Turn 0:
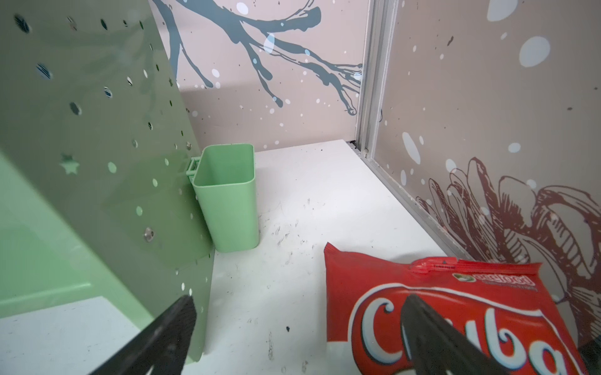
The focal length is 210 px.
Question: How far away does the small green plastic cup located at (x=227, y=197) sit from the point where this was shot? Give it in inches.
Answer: 8.4

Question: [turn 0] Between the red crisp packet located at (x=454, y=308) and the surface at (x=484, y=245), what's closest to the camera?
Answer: red crisp packet located at (x=454, y=308)

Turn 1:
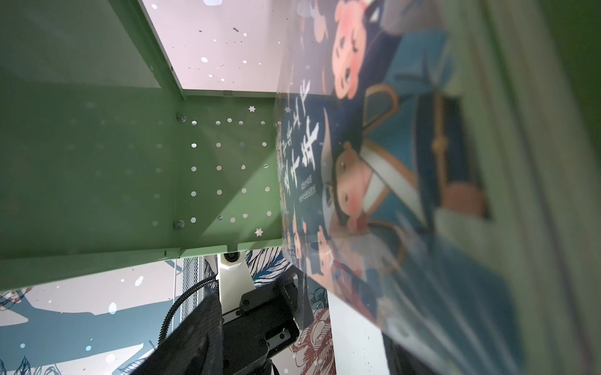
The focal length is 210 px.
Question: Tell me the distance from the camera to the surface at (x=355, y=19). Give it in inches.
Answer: 2.9

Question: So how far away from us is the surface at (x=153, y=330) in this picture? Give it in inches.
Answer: 21.1

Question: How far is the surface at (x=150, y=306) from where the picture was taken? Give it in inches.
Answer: 21.5

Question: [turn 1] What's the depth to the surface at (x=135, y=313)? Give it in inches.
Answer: 21.1

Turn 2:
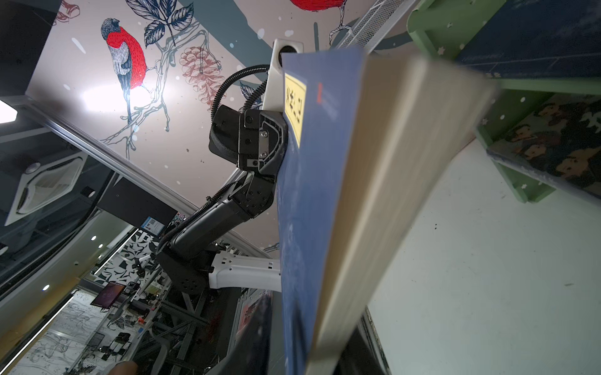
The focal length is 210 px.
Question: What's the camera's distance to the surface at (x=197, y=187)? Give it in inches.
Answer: 29.0

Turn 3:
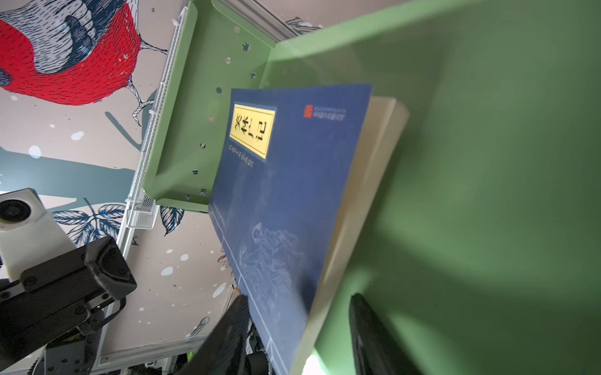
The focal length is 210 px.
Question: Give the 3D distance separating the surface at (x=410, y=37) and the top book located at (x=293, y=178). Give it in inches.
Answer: 3.3

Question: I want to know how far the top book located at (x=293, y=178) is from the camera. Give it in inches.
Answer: 4.4

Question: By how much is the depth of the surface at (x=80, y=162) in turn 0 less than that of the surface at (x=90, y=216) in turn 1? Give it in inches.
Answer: 0.9

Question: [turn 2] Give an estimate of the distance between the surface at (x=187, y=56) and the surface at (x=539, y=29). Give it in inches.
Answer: 27.1

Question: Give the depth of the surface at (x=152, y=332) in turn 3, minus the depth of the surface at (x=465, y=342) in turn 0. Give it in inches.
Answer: 25.1

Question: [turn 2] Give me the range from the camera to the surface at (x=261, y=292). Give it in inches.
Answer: 33.5

